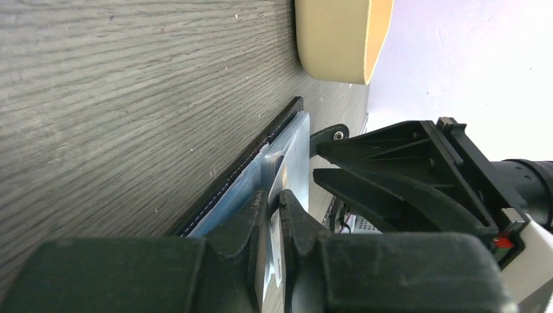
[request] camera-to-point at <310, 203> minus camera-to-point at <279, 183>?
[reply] 13.6 cm
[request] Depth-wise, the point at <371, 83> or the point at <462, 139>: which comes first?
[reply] The point at <462, 139>
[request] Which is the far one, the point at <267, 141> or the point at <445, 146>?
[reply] The point at <445, 146>
